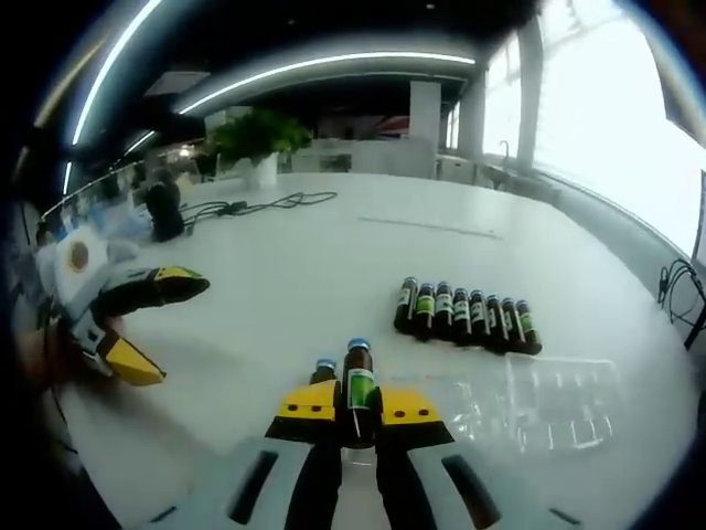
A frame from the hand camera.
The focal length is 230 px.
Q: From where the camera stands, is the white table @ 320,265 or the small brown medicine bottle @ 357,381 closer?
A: the small brown medicine bottle
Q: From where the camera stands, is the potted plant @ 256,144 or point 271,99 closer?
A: the potted plant @ 256,144
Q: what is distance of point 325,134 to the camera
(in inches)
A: 178.9 in
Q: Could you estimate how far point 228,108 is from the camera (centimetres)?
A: 378.5 cm
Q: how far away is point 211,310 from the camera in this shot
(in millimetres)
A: 219 mm
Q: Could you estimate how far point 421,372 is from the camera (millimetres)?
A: 165 mm
